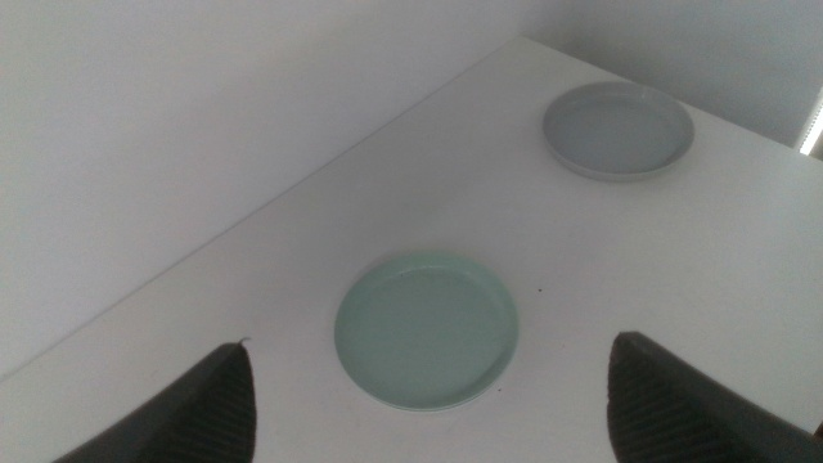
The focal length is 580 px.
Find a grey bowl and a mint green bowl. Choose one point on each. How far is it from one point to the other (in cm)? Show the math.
Grey bowl: at (617, 131), depth ≈ 74.3 cm
Mint green bowl: at (427, 329), depth ≈ 60.2 cm
Offset across the image ≈ 33.6 cm
Depth offset = 74.3 − 60.2 = 14.1 cm
Total distance = √(offset across the image² + depth offset²) = √(33.6² + 14.1²) = 36.4 cm
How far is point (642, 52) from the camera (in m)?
0.941
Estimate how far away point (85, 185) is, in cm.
58.0
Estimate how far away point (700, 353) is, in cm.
55.1
